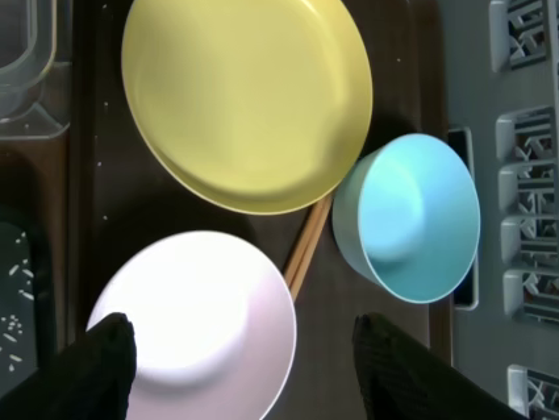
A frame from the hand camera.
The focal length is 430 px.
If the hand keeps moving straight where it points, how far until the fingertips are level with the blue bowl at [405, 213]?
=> 23.4 centimeters
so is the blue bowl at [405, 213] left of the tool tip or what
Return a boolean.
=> false
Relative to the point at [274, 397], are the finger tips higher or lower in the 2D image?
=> higher
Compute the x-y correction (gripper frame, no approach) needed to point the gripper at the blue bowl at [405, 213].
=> 13.5 centimeters to the right, 10.4 centimeters down
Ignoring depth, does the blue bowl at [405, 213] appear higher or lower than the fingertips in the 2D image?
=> higher
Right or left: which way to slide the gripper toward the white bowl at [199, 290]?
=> left
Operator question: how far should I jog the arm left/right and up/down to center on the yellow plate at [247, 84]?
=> 0.5 centimeters to the right, 0.2 centimeters up
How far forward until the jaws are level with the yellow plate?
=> 22.9 centimeters
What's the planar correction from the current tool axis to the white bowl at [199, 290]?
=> 2.7 centimeters to the left, 10.9 centimeters down
